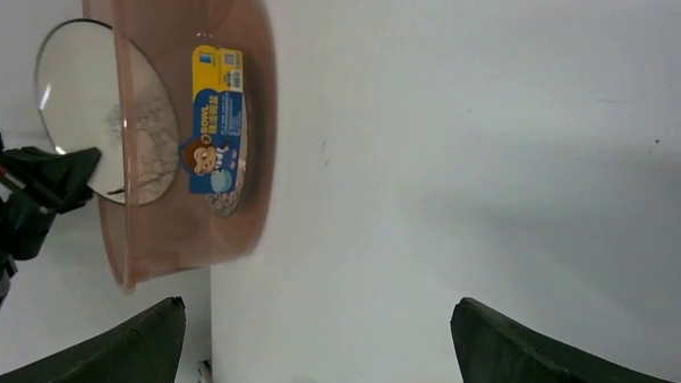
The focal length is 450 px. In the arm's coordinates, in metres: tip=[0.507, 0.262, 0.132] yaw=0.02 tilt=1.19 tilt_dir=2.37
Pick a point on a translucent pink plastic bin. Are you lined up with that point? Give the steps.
Translucent pink plastic bin: pixel (166, 8)
Where the gripper would land, going straight down: (565, 265)
Error right in the picture ≈ -0.316 m
Error up in the picture ≈ 0.198 m
Picture right, in the arm's axes = (cos(yaw), sin(yaw)) = (cos(0.02), sin(0.02)) = (1.000, 0.020)
Picture up, in the arm's axes = (-sin(yaw), cos(yaw)) = (-0.020, 1.000)
Move = error right × picture right + error up × picture up = -0.316 × (1.000, 0.020) + 0.198 × (-0.020, 1.000) = (-0.320, 0.192) m
New position = tip + move = (0.507, 0.262) + (-0.320, 0.192) = (0.187, 0.454) m
Distance to move = √((-0.320)² + 0.192²) = 0.373 m
Lined up (within 0.02 m)? 0.373 ≥ 0.02, so no
